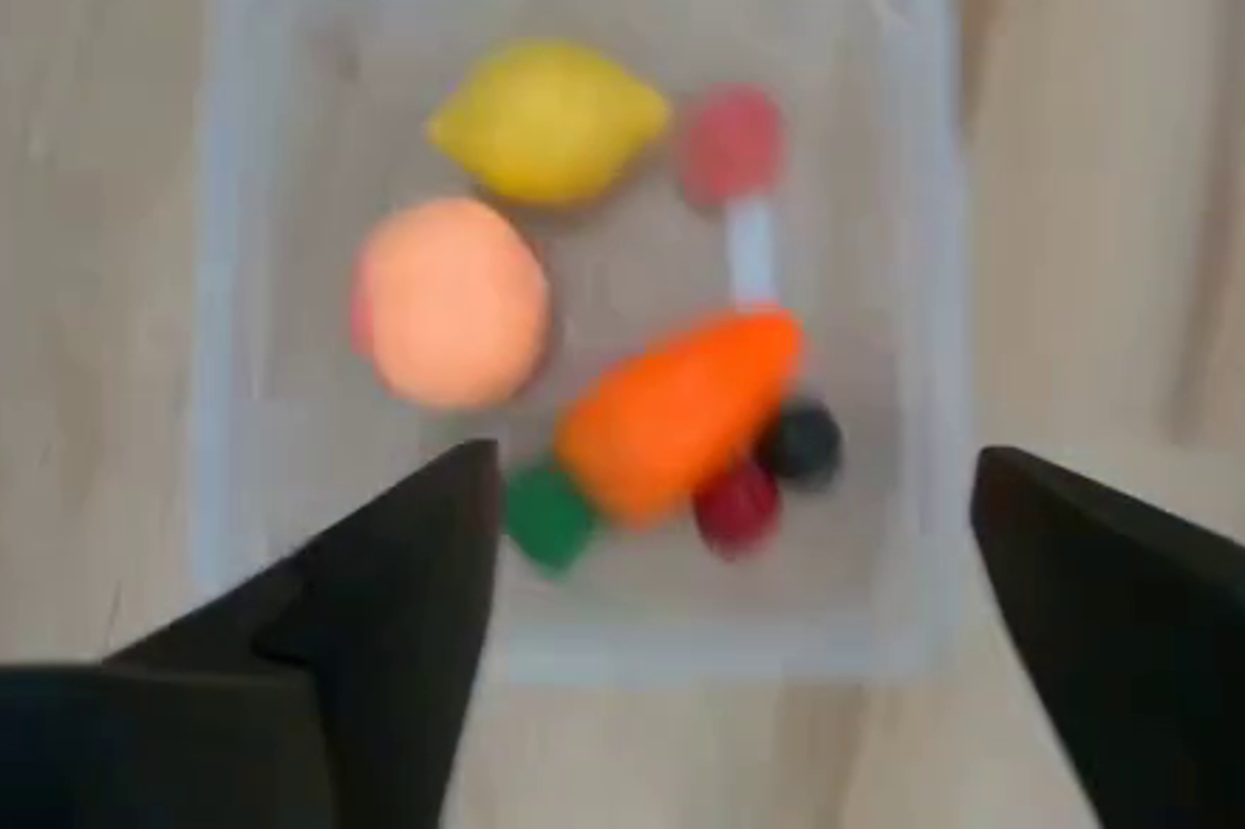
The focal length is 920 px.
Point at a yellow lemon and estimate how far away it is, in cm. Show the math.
Location: (547, 120)
Edges: (479, 64), (615, 174)
Apparent size = sqrt((615 - 479)**2 + (174 - 64)**2) = 175 px
Real size ~ 4.5 cm
Distance = focal length * real size / apparent size = 920 * 4.5 / 175 = 23.7 cm
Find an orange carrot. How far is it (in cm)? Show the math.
Location: (674, 414)
Edges: (583, 491), (790, 315)
Apparent size = sqrt((790 - 583)**2 + (491 - 315)**2) = 272 px
Real size ~ 7.0 cm
Distance = focal length * real size / apparent size = 920 * 7.0 / 272 = 23.7 cm
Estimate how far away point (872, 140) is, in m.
0.272
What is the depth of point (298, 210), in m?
0.272
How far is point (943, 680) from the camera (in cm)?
25.9
